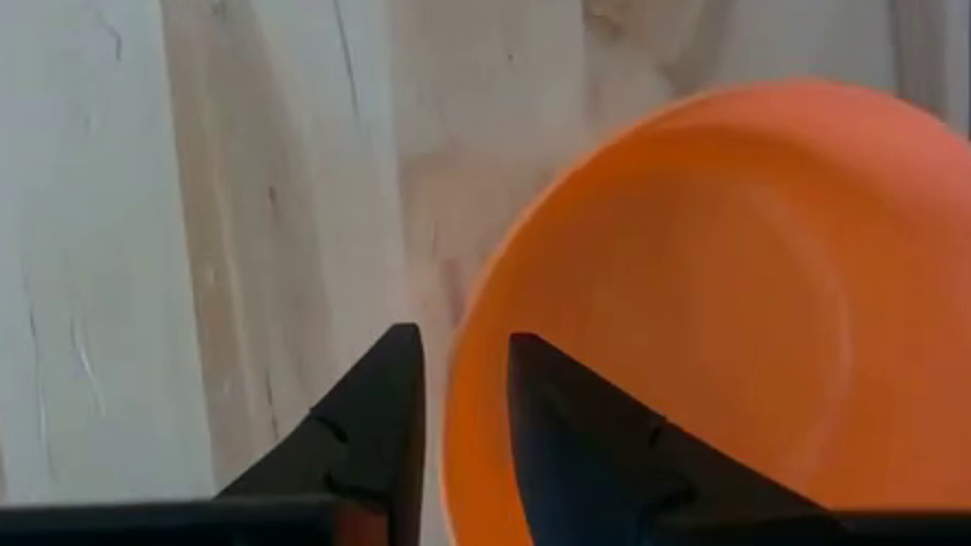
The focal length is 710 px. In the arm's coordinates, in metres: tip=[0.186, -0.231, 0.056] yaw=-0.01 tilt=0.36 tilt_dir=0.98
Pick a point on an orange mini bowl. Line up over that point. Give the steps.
Orange mini bowl: at (755, 319)
Where the gripper would land: (408, 310)
Error right in the picture ≈ 0.078 m
Error up in the picture ≈ -0.003 m
Picture right, in the arm's axes = (cos(yaw), sin(yaw)) = (cos(-0.01), sin(-0.01)) = (1.000, -0.010)
Picture up, in the arm's axes = (-sin(yaw), cos(yaw)) = (0.010, 1.000)
Move = error right * picture right + error up * picture up = 0.078 * (1.000, -0.010) + (-0.003) * (0.010, 1.000) = (0.078, -0.004) m
New position = tip + move = (0.186, -0.231) + (0.078, -0.004) = (0.264, -0.235) m
Length of the move = sqrt(0.078^2 + (-0.004)^2) = 0.078 m
Already lined up (within 0.02 m)? 0.078 >= 0.02, so no
